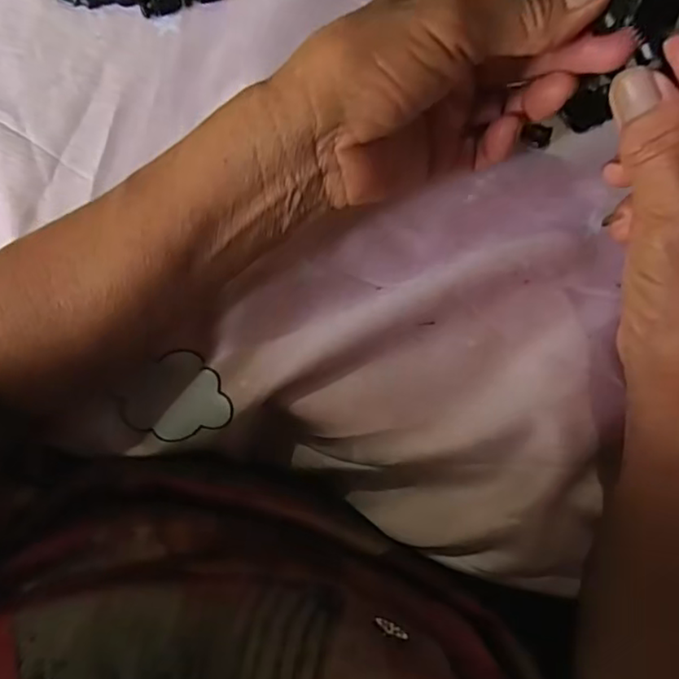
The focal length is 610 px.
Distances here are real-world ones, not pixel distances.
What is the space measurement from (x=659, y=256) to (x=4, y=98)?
0.298m

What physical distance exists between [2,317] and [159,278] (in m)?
0.062

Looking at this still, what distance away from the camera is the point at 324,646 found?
16.6 centimetres

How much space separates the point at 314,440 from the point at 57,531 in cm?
13.1

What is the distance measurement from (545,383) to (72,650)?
23.2 cm

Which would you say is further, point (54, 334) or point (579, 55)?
point (579, 55)

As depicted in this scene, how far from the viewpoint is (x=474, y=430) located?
0.293m

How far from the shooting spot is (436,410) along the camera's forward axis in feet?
0.970

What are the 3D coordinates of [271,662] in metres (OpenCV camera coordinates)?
(-0.019, 0.088, 0.158)

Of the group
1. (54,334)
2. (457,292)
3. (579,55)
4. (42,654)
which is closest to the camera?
(42,654)

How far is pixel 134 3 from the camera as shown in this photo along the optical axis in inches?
12.25

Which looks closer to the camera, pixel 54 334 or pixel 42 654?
pixel 42 654

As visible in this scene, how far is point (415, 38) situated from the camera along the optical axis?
0.221m

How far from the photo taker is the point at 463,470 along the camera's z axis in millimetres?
291

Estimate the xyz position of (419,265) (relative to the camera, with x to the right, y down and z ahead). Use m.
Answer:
(0.037, -0.034, 0.304)

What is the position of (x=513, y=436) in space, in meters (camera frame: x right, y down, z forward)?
(0.079, 0.046, 0.292)

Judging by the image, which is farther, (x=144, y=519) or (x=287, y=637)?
(x=144, y=519)

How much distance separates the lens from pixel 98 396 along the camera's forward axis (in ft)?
0.943

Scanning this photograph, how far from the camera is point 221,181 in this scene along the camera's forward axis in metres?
0.228

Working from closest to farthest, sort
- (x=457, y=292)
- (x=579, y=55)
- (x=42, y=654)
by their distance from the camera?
(x=42, y=654) < (x=579, y=55) < (x=457, y=292)

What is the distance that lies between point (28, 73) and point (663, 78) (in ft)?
0.909

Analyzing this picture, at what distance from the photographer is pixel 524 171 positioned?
324 millimetres

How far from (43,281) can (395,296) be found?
0.155 m
